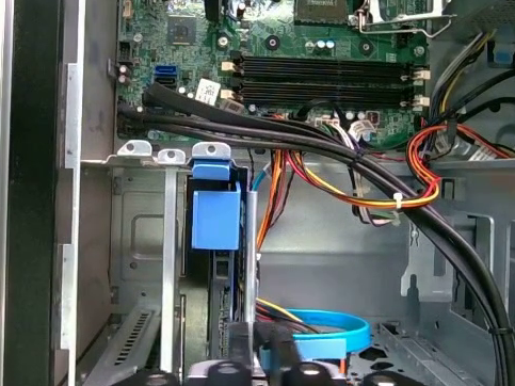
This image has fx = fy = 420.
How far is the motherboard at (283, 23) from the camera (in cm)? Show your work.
Actual span ~ 23.4 cm
Opposite edges: (119, 16), (418, 30)
Span in pixels = sqrt((418 - 119)**2 + (30 - 16)**2) = 299 px
Depth = focal length * actual span / span in pixels = 420 * 23.4 / 299 = 32.9 cm
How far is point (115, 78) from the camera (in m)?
0.326
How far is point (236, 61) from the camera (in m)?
0.315
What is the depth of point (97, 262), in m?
0.297
